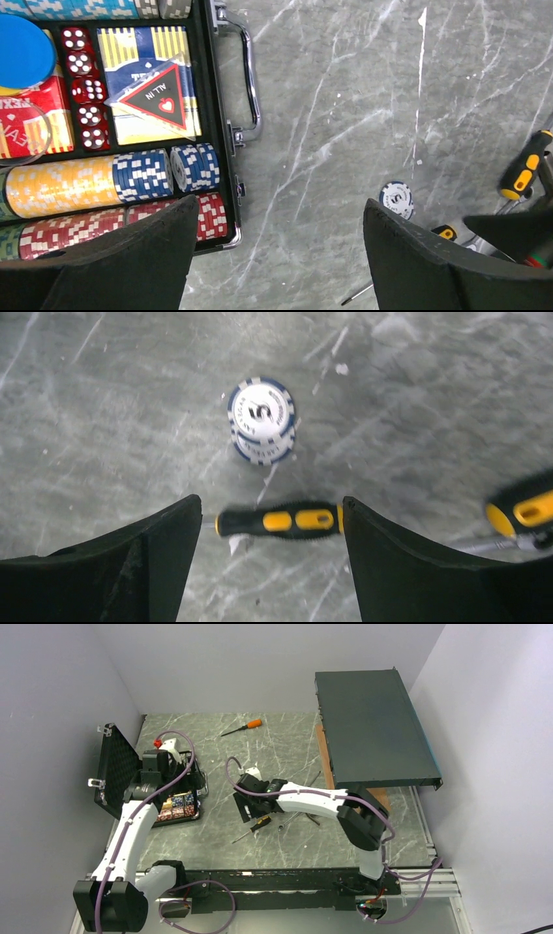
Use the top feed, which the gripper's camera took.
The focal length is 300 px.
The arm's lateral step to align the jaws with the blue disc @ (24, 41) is 0.18 m to the left.
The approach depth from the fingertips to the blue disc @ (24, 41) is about 0.12 m.
